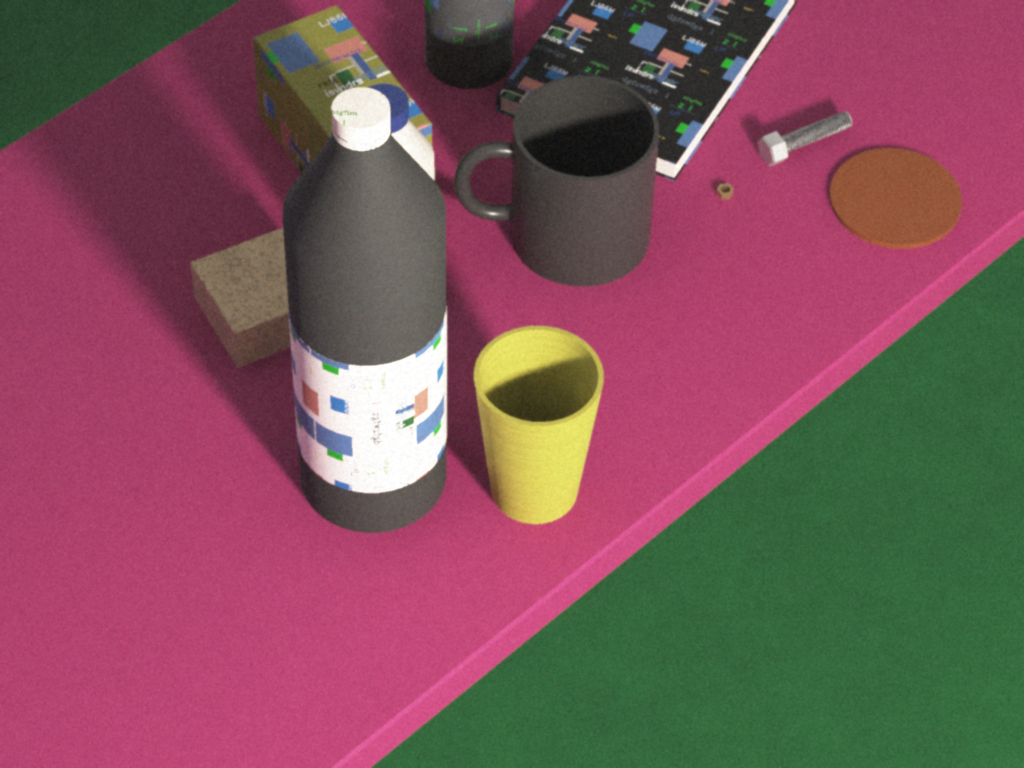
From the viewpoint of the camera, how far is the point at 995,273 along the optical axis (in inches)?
111.97

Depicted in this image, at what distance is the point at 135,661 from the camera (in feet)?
5.236

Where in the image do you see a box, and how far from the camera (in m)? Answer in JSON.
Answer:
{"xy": [246, 297], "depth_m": 1.725}

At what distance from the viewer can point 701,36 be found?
74.94 inches

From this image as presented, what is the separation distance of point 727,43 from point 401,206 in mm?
496

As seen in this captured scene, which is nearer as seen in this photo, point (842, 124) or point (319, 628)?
point (319, 628)

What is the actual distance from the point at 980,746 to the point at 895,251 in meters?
0.814

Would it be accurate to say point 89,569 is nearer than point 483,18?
Yes

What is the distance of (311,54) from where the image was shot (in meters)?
1.805

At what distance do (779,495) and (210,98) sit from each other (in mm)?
952

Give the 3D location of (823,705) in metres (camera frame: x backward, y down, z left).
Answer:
(-2.513, 0.289, -0.280)

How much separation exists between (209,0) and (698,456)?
152.4 cm

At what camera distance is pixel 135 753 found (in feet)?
5.110

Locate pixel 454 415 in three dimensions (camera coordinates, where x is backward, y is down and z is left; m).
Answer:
(-1.713, 0.019, 0.035)

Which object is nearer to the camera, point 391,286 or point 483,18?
point 391,286

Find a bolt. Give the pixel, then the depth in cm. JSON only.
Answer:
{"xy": [799, 138], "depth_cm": 184.8}

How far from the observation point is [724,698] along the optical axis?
2.516 meters

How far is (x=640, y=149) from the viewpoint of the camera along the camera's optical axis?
177.9 centimetres

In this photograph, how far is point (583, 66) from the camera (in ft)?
6.178
